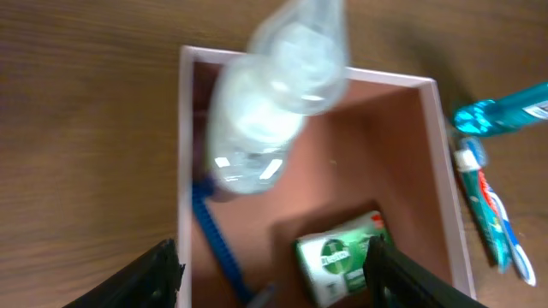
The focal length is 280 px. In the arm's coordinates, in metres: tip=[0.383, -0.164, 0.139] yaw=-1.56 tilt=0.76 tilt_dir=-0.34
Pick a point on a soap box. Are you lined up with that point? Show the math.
Soap box: at (338, 265)
Going straight down, the gripper lands at: (217, 236)
Offset right in the picture ~ 0.097 m
Offset up in the picture ~ -0.022 m
Picture right, in the arm's axes = (cos(yaw), sin(yaw)) = (cos(-1.56), sin(-1.56)) = (0.011, -1.000)
Picture up, in the arm's axes = (-sin(yaw), cos(yaw)) = (1.000, 0.011)
Move = offset right * picture right + offset up * picture up = 0.097 * (0.011, -1.000) + (-0.022) * (1.000, 0.011) = (-0.021, -0.097) m
New position = tip + move = (0.383, -0.164) + (-0.021, -0.097) = (0.362, -0.261) m
Distance to move = sqrt((-0.021)**2 + (-0.097)**2) = 0.099 m
Lined up (within 0.02 m)? 0.099 >= 0.02, so no
